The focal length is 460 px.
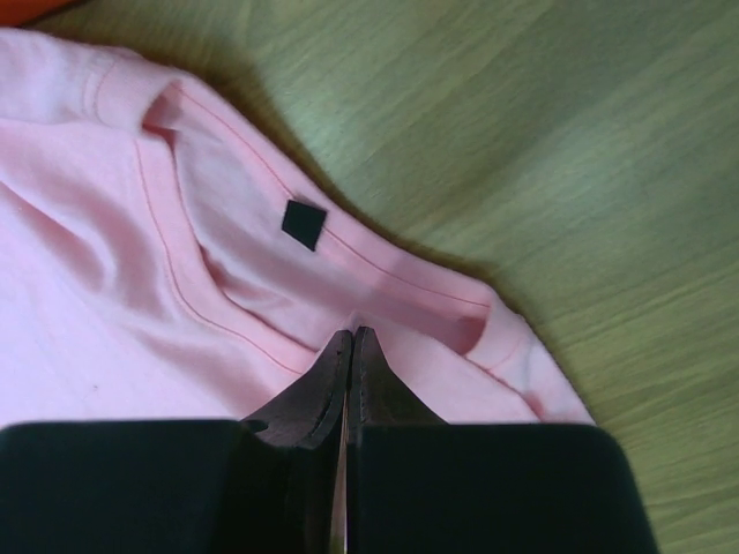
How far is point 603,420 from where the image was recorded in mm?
210

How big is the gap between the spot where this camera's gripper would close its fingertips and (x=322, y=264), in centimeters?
5.3

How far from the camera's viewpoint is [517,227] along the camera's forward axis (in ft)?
0.567

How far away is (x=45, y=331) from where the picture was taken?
0.244m

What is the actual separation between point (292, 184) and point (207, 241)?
46 millimetres

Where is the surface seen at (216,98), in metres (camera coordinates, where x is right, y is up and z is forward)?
(-0.054, 0.063, 0.156)

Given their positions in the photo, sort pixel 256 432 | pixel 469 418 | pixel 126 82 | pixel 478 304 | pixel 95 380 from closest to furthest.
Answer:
pixel 256 432, pixel 126 82, pixel 478 304, pixel 469 418, pixel 95 380

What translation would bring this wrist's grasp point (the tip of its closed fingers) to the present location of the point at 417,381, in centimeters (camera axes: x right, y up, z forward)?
(2.5, -2.6, 5.4)

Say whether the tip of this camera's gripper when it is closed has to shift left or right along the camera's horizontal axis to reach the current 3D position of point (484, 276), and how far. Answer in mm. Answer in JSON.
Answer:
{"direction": "right", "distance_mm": 51}

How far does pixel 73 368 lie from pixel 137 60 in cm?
19.0

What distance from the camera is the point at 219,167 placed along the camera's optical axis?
0.180m

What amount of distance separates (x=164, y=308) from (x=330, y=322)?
7.7cm

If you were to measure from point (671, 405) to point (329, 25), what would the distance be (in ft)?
0.683

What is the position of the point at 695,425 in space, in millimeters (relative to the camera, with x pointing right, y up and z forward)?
(145, -65, 202)

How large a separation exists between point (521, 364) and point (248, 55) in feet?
0.521

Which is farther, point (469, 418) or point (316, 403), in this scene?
point (469, 418)

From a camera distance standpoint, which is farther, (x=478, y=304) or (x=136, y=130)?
(x=478, y=304)

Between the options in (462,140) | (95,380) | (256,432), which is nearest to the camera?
(256,432)

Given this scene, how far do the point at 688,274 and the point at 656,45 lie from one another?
8.3 cm

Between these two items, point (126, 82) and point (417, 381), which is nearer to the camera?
point (126, 82)

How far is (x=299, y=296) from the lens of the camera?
0.642 ft

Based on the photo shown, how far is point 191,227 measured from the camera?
0.628ft

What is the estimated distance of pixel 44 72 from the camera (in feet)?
0.465

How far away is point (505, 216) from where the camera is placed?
0.563 feet

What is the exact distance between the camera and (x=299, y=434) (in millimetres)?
68

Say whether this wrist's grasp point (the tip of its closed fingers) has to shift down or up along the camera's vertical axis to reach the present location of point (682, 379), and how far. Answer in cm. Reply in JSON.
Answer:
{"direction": "down", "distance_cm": 2.3}

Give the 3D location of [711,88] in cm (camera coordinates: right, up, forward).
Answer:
(10.6, 6.0, 14.0)
